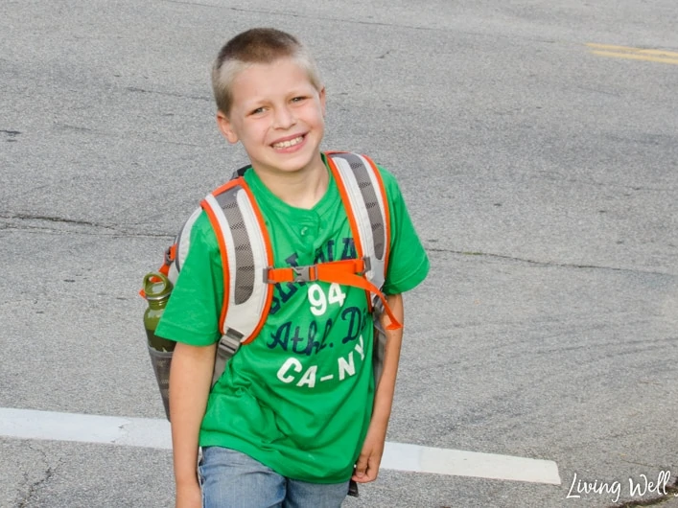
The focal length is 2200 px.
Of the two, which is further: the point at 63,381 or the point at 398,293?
the point at 63,381

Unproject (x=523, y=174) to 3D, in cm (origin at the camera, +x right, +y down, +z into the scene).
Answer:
(124, -53, 1488)

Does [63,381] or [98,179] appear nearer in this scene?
[63,381]

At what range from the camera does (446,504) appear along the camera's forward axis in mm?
8464

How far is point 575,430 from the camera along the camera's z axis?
9.56 metres

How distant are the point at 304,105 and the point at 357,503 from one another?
3.36m

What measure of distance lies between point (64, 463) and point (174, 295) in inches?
144

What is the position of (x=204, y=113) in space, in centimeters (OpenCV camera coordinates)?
(-96, -101, 1579)

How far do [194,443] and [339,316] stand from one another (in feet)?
1.54

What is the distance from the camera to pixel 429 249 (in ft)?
41.6

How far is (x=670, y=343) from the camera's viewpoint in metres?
11.2

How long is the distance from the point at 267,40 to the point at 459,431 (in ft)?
14.5

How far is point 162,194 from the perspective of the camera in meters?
13.4

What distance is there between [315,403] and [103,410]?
411 centimetres

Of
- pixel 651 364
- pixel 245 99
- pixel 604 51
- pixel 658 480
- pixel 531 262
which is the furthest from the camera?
pixel 604 51

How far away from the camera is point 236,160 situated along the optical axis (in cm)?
1443

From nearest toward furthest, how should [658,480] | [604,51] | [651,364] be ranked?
[658,480]
[651,364]
[604,51]

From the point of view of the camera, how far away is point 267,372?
5267mm

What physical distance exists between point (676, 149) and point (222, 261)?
38.4 ft

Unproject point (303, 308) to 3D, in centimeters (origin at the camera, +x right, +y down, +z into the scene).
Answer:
(-8, 13, 521)

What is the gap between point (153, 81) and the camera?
16895mm

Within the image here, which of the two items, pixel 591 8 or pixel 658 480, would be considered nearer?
pixel 658 480

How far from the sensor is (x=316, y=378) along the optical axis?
534cm
